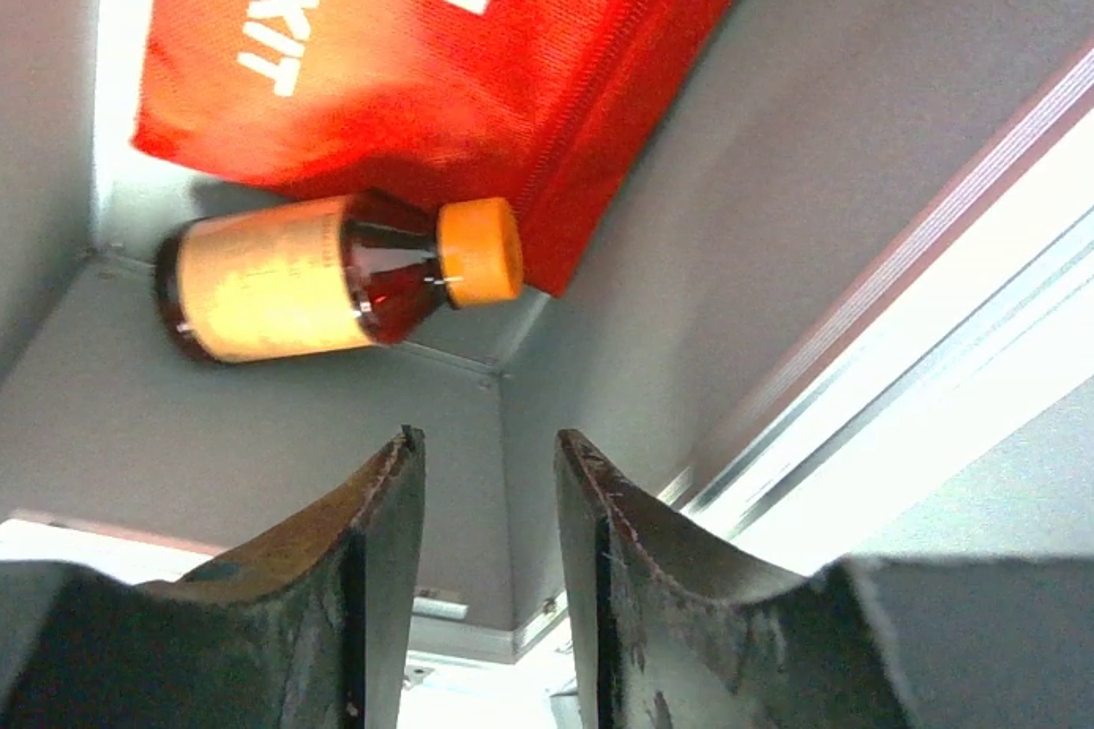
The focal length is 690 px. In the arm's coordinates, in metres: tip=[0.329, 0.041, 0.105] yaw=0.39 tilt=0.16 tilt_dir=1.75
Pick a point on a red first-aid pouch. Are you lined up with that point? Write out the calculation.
Red first-aid pouch: pixel (433, 85)
Spot straight below the gripper: (484, 304)
Error right in the image ≈ -0.011 m
Error up in the image ≈ 0.051 m
Image right, in the arm's axes = (cos(yaw), sin(yaw)) = (cos(0.39), sin(0.39)) = (0.925, 0.380)
Image up, in the arm's axes = (-sin(yaw), cos(yaw)) = (-0.380, 0.925)
Move = error right × image right + error up × image up = -0.011 × (0.925, 0.380) + 0.051 × (-0.380, 0.925) = (-0.030, 0.043) m
Target = tip + move = (0.329, 0.041) + (-0.030, 0.043) = (0.299, 0.084) m
Distance to move = √((-0.030)² + 0.043²) = 0.052 m
Lined up (within 0.02 m)? 0.052 ≥ 0.02, so no
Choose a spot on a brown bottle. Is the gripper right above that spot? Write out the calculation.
Brown bottle: pixel (321, 275)
Spot straight below the gripper: (484, 304)
Error right in the image ≈ -0.043 m
Error up in the image ≈ 0.011 m
Image right, in the arm's axes = (cos(yaw), sin(yaw)) = (cos(0.39), sin(0.39)) = (0.925, 0.380)
Image up, in the arm's axes = (-sin(yaw), cos(yaw)) = (-0.380, 0.925)
Move = error right × image right + error up × image up = -0.043 × (0.925, 0.380) + 0.011 × (-0.380, 0.925) = (-0.044, -0.006) m
Target = tip + move = (0.329, 0.041) + (-0.044, -0.006) = (0.285, 0.035) m
Distance to move = √((-0.044)² + (-0.006)²) = 0.044 m
Lined up (within 0.02 m)? 0.044 ≥ 0.02, so no
